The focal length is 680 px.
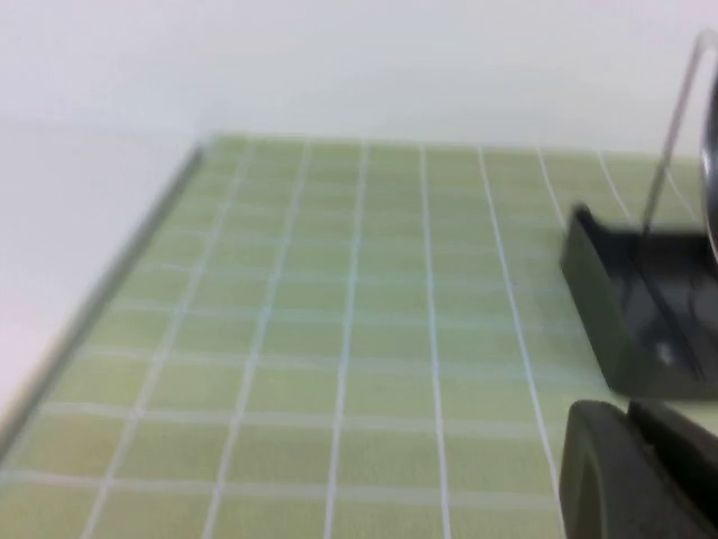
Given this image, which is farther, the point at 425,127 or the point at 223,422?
the point at 425,127

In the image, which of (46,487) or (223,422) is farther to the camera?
(223,422)

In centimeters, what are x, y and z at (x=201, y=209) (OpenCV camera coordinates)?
(-11.5, -5.2, 50.8)

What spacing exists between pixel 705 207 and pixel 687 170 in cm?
17.4

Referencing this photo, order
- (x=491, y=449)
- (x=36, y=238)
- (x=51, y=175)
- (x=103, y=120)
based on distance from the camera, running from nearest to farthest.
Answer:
(x=491, y=449)
(x=36, y=238)
(x=51, y=175)
(x=103, y=120)

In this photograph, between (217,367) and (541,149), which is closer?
(217,367)

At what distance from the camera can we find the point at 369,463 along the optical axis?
0.314m

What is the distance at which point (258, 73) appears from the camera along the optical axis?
22.88 inches

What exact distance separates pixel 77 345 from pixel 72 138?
29.0 centimetres

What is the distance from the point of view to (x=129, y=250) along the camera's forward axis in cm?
46.2

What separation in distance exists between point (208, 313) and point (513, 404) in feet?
0.600

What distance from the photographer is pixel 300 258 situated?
1.491ft

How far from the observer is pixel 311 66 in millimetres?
573

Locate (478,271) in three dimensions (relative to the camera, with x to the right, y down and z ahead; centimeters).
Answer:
(8.2, -0.5, 44.6)

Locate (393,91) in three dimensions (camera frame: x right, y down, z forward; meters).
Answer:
(0.033, -0.160, 0.578)

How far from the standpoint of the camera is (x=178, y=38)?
0.571 metres

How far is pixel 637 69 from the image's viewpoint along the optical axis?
0.547 meters

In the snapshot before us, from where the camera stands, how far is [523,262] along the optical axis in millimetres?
456

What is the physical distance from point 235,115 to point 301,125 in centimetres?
6.0

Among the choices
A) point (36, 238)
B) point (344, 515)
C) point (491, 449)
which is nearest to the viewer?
point (344, 515)

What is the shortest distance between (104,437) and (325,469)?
107mm

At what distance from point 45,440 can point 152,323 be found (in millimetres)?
93

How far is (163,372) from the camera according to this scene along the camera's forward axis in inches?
14.25
